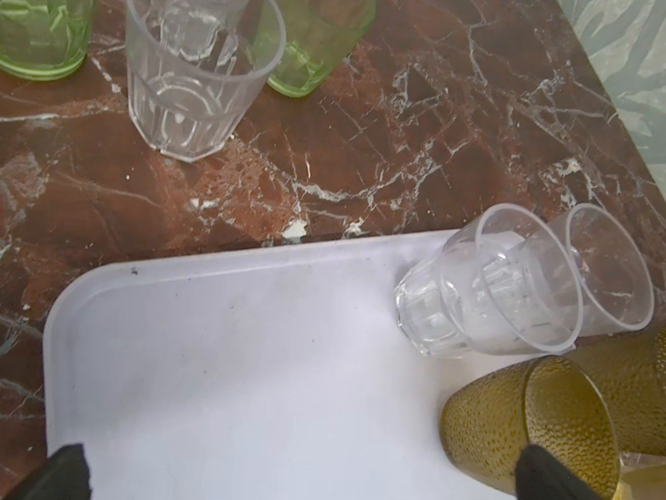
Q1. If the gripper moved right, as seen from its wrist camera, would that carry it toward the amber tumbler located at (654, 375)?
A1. yes

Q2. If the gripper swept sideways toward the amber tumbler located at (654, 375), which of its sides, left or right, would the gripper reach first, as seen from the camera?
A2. left

